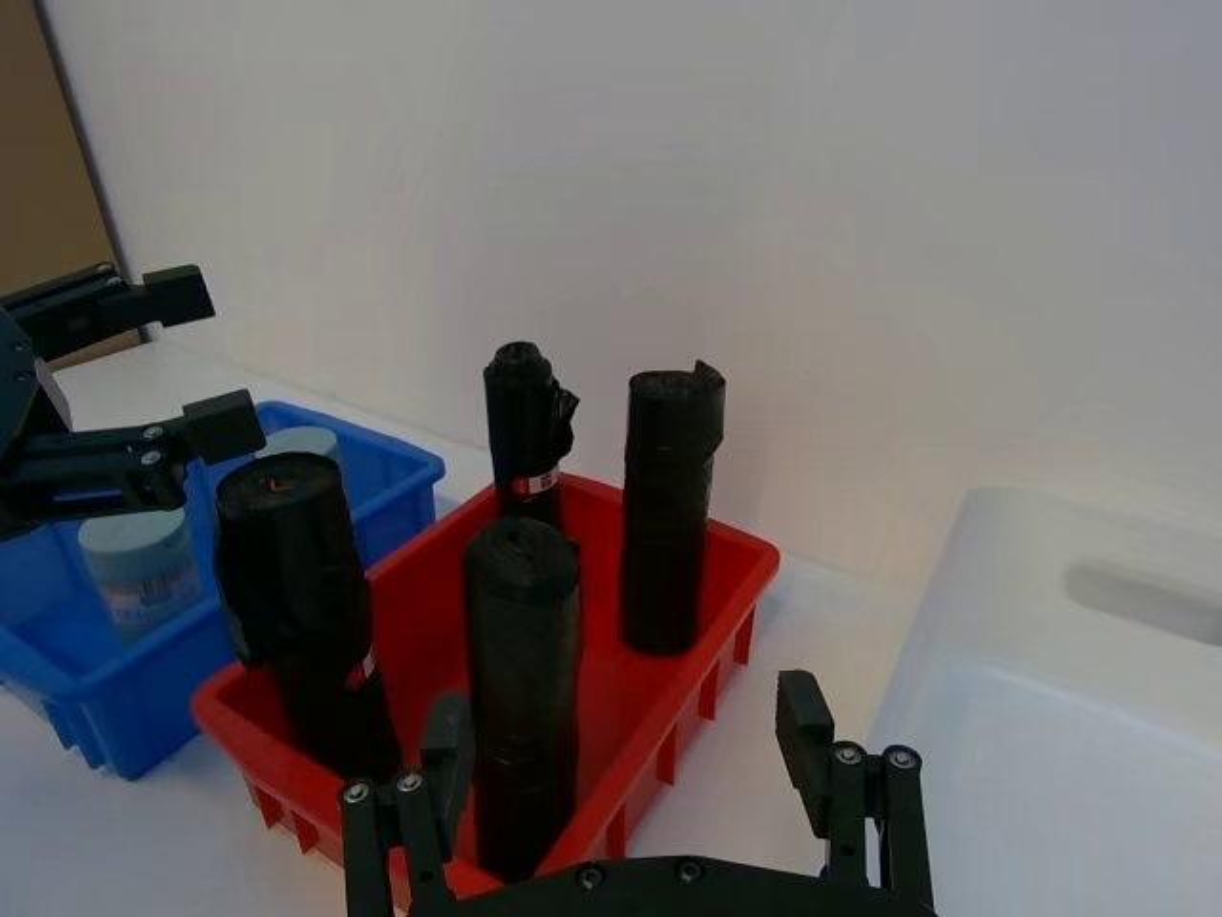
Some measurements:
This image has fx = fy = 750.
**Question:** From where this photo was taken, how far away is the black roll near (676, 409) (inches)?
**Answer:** 14.0in from the camera.

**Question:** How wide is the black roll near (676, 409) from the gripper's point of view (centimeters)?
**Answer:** It's about 4.2cm across.

